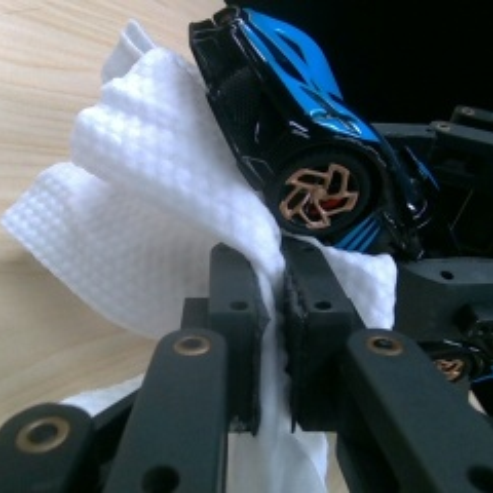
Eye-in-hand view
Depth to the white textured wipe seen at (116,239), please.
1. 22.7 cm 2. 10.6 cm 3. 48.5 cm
2. 10.6 cm
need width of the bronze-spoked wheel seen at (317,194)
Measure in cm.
2.2 cm
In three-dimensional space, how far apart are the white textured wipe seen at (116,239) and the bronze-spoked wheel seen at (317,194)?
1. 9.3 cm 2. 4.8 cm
2. 4.8 cm
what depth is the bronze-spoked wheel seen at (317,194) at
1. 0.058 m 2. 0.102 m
2. 0.102 m
